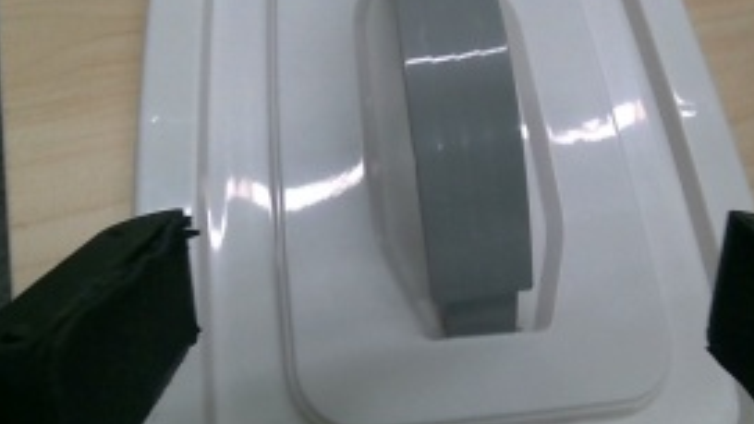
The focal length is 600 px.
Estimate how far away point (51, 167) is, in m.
0.164
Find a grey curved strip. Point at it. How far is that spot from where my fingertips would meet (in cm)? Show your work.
Where the fingertips would meet: pixel (453, 248), depth ≈ 11.4 cm
Grey curved strip: pixel (461, 87), depth ≈ 13.4 cm
Forward = object depth - fingertip depth = 13.4 - 11.4 = 2.0 cm
Right of the fingertips ≈ 0.4 cm
Down from the fingertips ≈ -3.4 cm
Total distance = sqrt(forward^2 + right^2 + down^2) = sqrt(2.0^2 + 0.4^2 + (-3.4)^2) = 4.0 cm
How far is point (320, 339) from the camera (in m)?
0.151
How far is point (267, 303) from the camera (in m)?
0.155
